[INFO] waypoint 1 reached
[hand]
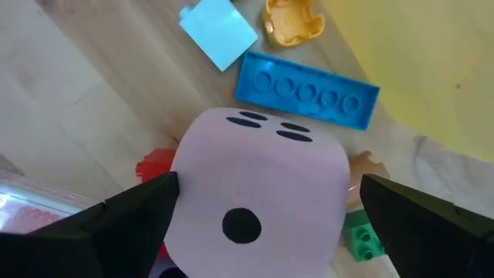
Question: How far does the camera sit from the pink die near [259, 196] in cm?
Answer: ~10.5 cm

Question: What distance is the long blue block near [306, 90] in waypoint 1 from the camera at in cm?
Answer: ~16.5 cm

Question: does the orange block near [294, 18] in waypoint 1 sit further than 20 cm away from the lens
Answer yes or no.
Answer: no

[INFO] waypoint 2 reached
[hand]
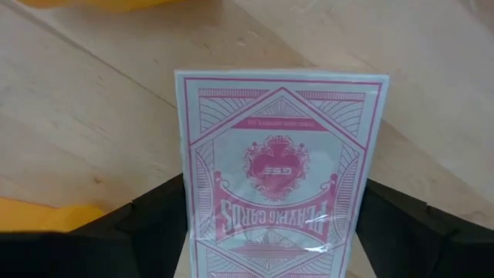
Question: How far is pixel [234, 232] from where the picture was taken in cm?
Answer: ~9.4 cm

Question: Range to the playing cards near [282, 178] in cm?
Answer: ~8.6 cm

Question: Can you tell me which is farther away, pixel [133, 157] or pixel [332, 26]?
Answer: pixel [133, 157]

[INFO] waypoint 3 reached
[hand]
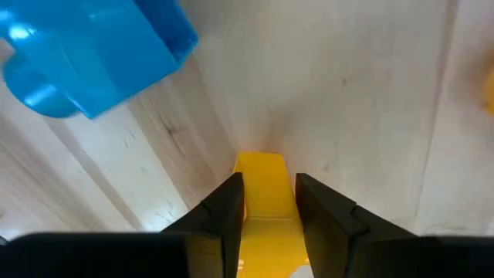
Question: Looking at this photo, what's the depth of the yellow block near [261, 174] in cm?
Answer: ~10.1 cm

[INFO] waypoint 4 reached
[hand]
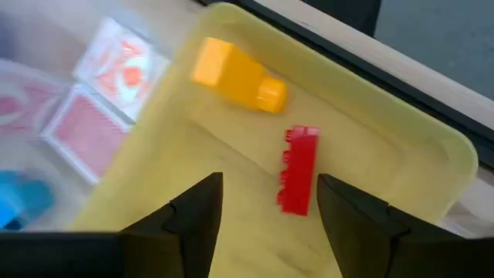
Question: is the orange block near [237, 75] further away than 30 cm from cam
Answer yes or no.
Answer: no

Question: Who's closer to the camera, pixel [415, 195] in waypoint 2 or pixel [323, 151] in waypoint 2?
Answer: pixel [323, 151] in waypoint 2

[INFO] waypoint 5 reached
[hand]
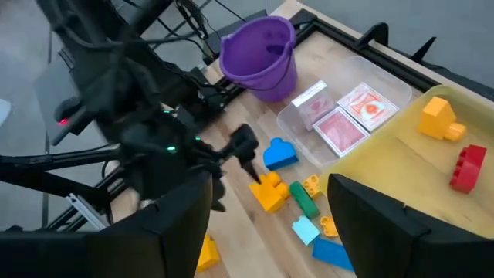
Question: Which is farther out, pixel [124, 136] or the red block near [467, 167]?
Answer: the red block near [467, 167]

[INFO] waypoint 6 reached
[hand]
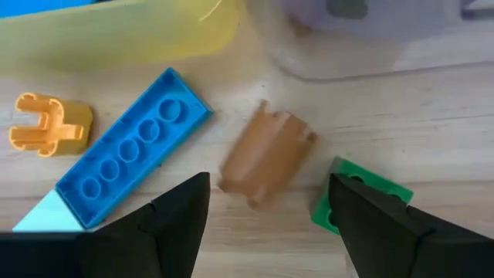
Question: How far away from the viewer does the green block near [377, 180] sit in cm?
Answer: ~9.9 cm

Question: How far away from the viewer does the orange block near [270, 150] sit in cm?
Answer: ~10.1 cm

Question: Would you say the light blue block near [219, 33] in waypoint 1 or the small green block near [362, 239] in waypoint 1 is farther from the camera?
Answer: the small green block

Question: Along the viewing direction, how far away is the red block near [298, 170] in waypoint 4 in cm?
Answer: ~17.7 cm

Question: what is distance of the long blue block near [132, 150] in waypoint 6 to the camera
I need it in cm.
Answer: ~13.2 cm

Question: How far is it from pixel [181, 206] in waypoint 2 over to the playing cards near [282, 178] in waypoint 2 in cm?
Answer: ~3.7 cm

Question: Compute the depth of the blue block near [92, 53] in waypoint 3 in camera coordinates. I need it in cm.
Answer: ~7.1 cm

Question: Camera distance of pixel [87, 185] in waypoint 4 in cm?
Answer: ~26.0 cm

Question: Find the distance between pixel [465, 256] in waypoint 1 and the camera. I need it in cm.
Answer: ~6.1 cm

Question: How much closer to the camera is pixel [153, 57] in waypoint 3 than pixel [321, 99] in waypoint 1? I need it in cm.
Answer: 9.4 cm

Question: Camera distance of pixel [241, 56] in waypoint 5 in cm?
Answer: ~57.8 cm

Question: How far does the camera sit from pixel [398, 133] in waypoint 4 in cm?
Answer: ~18.0 cm

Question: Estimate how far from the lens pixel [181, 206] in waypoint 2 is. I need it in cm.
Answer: ~8.8 cm

